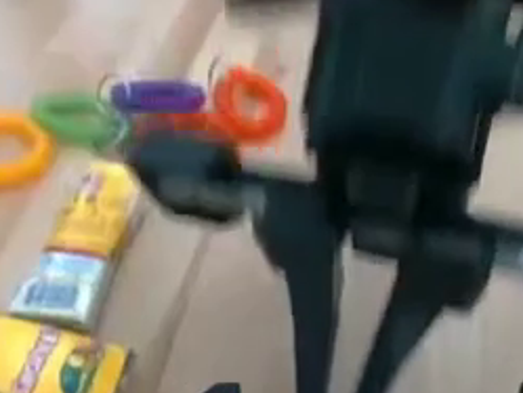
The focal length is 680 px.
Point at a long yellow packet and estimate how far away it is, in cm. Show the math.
Position in the image: (59, 297)
Endpoints: (55, 231), (115, 266)
Size in pixels = √((115 − 55)² + (266 − 231)²) = 69 px
Real size ≈ 3.2 cm
Depth = focal length × real size ÷ size in pixels = 680 × 3.2 ÷ 69 = 31.5 cm
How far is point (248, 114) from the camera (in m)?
0.407
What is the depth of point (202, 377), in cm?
29.4
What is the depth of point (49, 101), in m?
0.384
